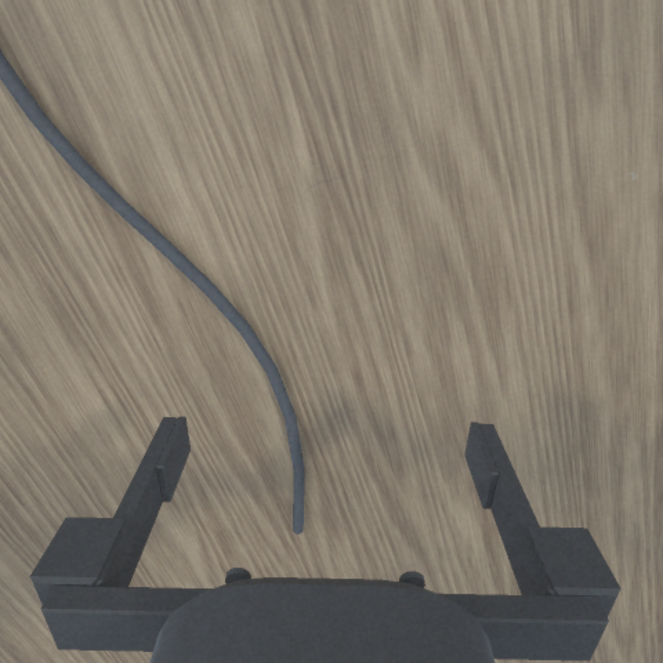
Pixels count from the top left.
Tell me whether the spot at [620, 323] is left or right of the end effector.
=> right
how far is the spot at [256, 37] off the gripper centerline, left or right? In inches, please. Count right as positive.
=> -1.0
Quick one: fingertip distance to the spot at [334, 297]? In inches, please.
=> 2.5
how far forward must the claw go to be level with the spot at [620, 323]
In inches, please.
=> 2.3
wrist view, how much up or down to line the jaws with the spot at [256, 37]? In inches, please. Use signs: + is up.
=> +4.6
